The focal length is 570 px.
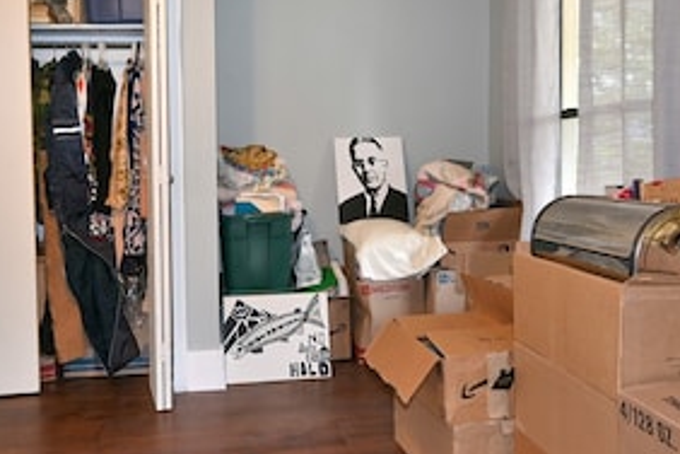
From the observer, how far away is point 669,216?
4.45ft

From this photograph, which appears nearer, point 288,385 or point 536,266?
point 536,266

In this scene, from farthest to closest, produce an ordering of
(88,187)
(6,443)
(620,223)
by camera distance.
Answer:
(88,187)
(6,443)
(620,223)

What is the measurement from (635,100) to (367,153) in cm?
149

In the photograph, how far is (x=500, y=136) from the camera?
11.3 feet

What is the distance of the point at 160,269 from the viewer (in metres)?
2.27

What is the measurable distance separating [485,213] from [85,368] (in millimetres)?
2190

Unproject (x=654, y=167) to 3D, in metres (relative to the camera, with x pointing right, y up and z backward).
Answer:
(1.09, 0.22, -2.09)

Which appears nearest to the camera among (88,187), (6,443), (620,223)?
(620,223)

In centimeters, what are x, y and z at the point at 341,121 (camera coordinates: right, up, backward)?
(-2, 65, -339)

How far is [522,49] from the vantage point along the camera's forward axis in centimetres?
298

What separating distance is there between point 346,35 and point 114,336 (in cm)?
211

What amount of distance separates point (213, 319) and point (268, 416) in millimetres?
532

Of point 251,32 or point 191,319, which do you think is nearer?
point 191,319

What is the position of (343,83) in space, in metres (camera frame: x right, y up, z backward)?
(0.00, 0.88, -3.36)

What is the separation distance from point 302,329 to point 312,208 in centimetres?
87

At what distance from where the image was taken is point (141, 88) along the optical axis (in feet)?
8.34

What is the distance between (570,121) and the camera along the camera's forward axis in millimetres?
2959

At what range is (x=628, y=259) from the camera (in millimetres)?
1374

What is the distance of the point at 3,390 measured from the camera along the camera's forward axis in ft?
8.26

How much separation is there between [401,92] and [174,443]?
2.30 m

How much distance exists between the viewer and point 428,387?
1857 millimetres
